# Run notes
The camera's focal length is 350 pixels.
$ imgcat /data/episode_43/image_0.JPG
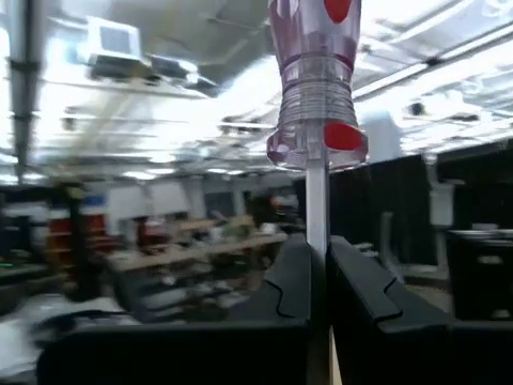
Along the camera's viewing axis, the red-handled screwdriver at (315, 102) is 0.3 feet out.
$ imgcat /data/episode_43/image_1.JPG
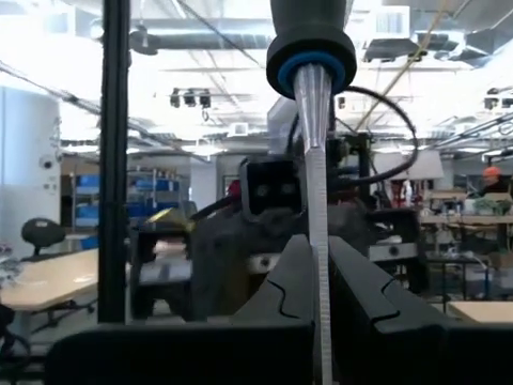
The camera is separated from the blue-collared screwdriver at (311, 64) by 0.3 feet.
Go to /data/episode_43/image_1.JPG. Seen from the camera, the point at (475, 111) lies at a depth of 14.3 feet.
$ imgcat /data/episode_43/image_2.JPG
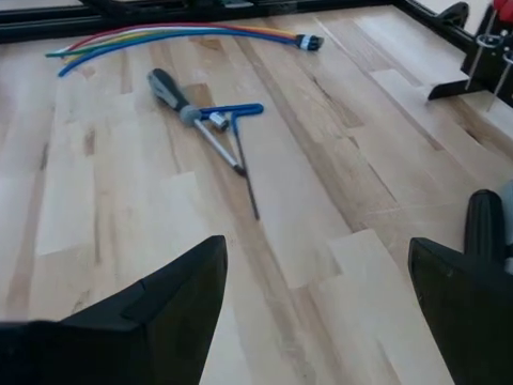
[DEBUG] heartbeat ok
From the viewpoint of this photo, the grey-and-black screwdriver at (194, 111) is 1.3 feet away.
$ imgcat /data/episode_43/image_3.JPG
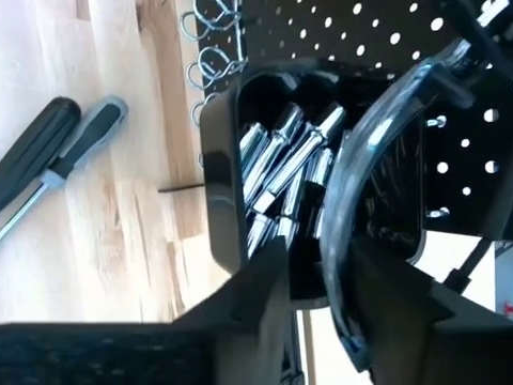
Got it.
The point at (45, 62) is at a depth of 1.1 feet.
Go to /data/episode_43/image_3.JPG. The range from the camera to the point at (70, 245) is 1.1 feet.
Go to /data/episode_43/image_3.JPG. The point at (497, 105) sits 0.5 feet from the camera.
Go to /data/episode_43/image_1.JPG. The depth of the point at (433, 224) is 7.9 feet.
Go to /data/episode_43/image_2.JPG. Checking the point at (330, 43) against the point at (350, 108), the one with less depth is the point at (350, 108).
